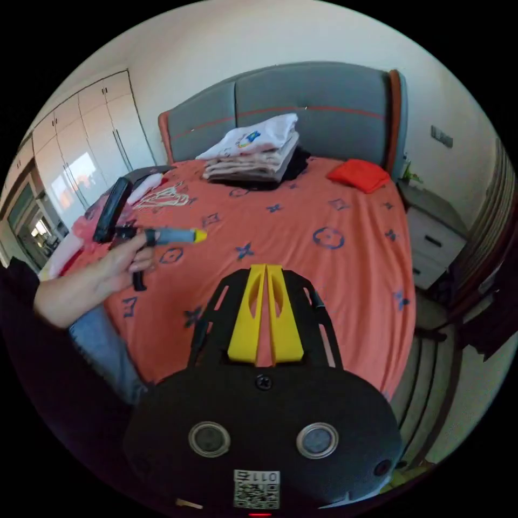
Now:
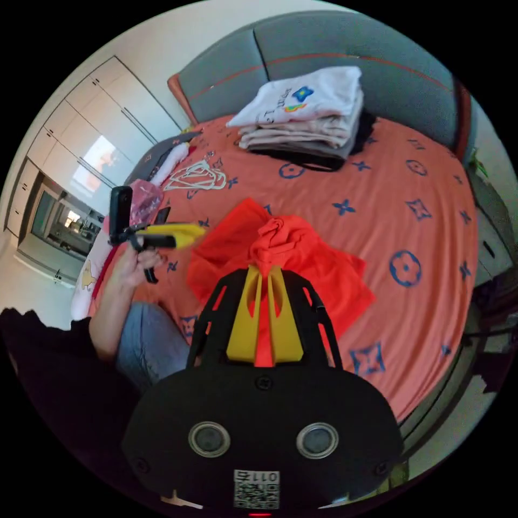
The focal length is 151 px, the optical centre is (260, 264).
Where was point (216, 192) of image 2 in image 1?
[178, 207]
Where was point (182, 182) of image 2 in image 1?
[151, 202]
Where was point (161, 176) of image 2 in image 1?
[133, 198]
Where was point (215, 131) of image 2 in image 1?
[186, 168]
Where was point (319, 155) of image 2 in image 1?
[260, 180]
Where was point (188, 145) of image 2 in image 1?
[161, 176]
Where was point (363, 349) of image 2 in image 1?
hidden
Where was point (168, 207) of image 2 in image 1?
[134, 220]
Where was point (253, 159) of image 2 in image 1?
[212, 186]
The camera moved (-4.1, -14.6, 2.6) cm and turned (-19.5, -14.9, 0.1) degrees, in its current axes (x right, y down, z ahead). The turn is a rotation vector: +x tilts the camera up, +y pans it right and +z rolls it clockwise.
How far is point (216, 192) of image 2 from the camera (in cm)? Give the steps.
Same point in image 1: (178, 207)
Lens distortion: too large to triangulate
Estimated depth ≈ 41.6 cm
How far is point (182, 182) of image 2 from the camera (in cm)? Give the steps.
Same point in image 1: (151, 202)
Lens distortion: too large to triangulate
Estimated depth ≈ 53.4 cm
